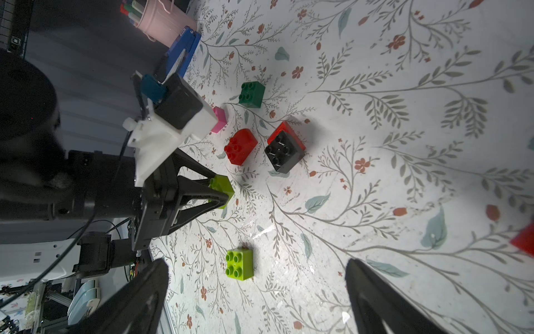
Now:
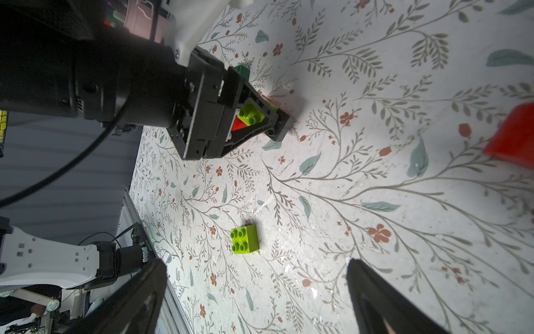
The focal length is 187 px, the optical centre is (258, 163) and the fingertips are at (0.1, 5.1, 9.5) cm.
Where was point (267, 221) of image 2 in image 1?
[264, 250]
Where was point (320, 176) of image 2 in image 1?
[326, 219]
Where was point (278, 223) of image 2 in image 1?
[276, 255]
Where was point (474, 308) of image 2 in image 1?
out of view
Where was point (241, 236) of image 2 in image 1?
[236, 261]
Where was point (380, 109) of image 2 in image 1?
[400, 164]
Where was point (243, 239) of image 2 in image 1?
[238, 265]
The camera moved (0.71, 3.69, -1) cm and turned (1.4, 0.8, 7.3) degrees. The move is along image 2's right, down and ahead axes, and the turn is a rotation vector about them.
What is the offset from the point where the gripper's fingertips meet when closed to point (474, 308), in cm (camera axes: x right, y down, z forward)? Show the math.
Match in image 1: out of view, so can't triangulate
Estimated depth ~ 12.8 cm
Right of the camera ~ 14.8 cm
Down from the camera ~ 9.2 cm
From the fingertips = (right, down, depth) - fingertips = (14.8, 9.2, 12.8) - (0.1, 5.1, 9.5) = (14.7, 4.1, 3.3) cm
Between the fingers? no
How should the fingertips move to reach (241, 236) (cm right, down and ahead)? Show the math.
Match in image 1: (236, 261)
Lens distortion: small
With the camera's turn undone = (236, 261) rotated by (-1.4, -0.8, -7.3) degrees = (246, 269)
Shift in y = 269 - 236 = 33 px
Pixels from centre = 269 - 163 = 106 px
Depth = (focal length * move down - pixels from centre * move ahead) / shift = (187 * 3.69 - 106 * (-1)) / 33 = (690.03 - (-106)) / 33 = 796.03 / 33 = 24.1 cm
Right of the camera ~ -2.2 cm
Down from the camera ~ 8.7 cm
From the fingertips = (right, down, depth) - fingertips = (-2.2, 8.7, 24.1) - (0.1, 5.1, 9.5) = (-2.3, 3.6, 14.6) cm
Between the fingers? no
